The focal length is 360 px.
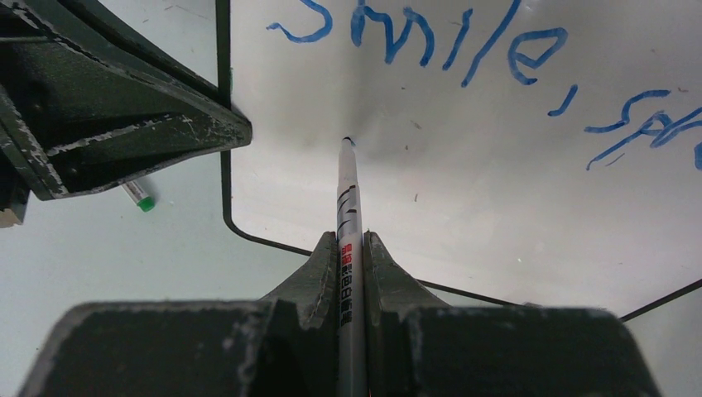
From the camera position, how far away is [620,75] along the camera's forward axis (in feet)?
0.42

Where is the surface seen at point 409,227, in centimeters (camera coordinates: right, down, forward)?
(3.3, 1.6, 21.6)

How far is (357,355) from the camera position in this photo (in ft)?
0.29

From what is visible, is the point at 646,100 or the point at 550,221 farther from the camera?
the point at 550,221

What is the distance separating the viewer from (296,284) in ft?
0.29

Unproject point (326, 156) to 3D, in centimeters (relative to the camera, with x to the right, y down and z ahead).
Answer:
(-1.4, -2.3, 18.5)

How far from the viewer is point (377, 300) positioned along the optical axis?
81 millimetres

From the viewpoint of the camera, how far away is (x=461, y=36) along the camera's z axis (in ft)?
0.42

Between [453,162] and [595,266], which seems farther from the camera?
[595,266]

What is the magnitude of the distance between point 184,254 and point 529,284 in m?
0.25

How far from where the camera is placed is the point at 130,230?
26.3 cm

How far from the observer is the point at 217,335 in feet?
0.11

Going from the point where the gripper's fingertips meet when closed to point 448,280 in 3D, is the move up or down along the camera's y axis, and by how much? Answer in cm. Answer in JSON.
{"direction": "down", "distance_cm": 4.0}

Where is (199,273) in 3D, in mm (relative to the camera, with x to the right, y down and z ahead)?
(-117, 55, 268)

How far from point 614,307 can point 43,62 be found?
33.4 cm

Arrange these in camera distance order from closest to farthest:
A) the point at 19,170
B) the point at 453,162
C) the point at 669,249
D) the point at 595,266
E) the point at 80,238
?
1. the point at 19,170
2. the point at 453,162
3. the point at 669,249
4. the point at 595,266
5. the point at 80,238

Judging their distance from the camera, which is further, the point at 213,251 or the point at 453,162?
the point at 213,251

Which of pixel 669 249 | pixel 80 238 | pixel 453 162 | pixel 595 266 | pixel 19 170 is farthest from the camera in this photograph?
pixel 80 238

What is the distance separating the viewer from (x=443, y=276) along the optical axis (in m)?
0.25

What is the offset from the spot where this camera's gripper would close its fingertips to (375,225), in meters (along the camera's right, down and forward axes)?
(0.014, -0.002, 0.070)

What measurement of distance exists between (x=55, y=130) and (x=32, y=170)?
0.02 meters

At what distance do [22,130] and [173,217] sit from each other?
0.500 feet

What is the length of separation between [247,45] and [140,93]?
46 mm

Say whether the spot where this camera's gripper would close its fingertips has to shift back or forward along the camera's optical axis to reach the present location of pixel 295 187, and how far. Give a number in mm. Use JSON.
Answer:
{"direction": "forward", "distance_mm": 57}

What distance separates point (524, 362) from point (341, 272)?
8.5 cm

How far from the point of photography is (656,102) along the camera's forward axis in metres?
0.14

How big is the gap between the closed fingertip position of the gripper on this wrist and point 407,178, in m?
0.06
